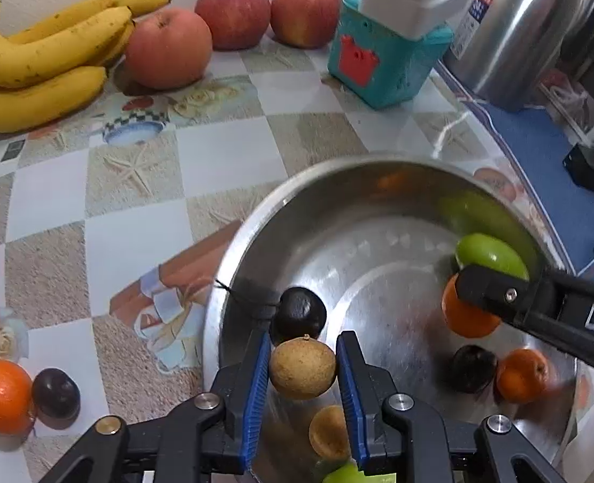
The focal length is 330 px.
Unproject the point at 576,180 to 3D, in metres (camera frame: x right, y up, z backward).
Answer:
(0.347, 0.080, -0.295)

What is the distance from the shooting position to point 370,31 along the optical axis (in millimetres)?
212

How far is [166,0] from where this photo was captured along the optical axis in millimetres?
229

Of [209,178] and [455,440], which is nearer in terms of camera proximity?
[455,440]

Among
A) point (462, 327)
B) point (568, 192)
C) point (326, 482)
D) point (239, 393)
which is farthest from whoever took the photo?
point (568, 192)

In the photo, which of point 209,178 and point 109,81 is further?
point 109,81

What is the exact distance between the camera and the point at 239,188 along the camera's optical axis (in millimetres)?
205

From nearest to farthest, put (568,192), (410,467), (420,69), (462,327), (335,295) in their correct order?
(410,467) → (462,327) → (335,295) → (420,69) → (568,192)

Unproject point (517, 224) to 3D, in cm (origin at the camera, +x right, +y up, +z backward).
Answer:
(15.7, 1.3, -19.6)

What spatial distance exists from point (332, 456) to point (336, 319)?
7.5cm

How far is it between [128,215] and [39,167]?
9.8cm

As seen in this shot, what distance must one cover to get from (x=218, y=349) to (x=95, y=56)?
0.839ft

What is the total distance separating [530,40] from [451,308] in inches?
13.40

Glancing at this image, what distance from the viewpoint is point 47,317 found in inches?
5.80

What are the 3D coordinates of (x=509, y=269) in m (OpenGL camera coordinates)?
(0.133, -0.016, -0.175)

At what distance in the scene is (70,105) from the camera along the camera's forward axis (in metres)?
0.205

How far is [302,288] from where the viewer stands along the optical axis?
165 mm

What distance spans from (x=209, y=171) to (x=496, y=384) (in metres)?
0.232

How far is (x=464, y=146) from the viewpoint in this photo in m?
0.270

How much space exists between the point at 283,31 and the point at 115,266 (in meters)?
0.267

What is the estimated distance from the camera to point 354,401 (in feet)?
0.250

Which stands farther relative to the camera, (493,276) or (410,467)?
(493,276)

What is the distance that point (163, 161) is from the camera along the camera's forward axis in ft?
0.673
